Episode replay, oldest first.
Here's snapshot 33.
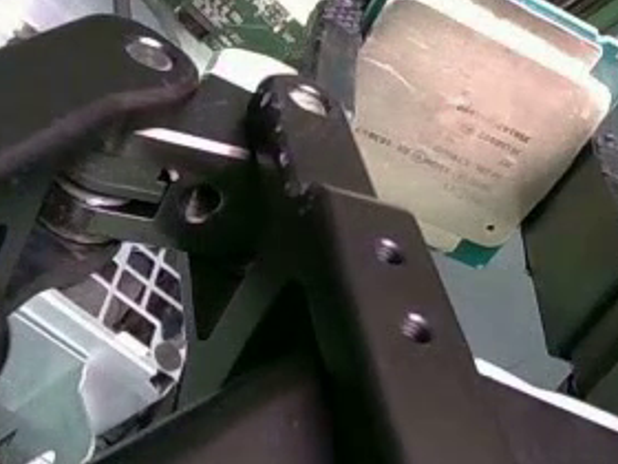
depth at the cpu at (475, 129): 5.8 inches
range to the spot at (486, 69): 5.5 inches
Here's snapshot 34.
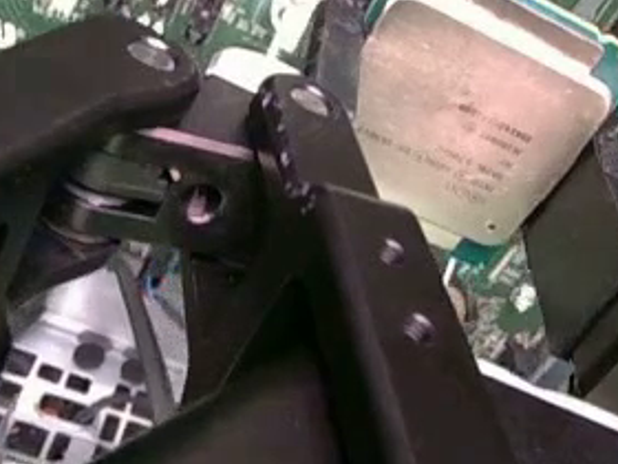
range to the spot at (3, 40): 9.1 inches
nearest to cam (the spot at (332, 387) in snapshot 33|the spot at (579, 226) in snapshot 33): the spot at (332, 387) in snapshot 33
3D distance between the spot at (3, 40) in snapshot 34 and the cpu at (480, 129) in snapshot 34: 5.5 inches
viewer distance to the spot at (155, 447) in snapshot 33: 2.8 inches
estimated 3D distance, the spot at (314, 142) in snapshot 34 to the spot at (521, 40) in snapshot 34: 2.1 inches
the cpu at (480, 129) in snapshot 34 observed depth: 5.8 inches
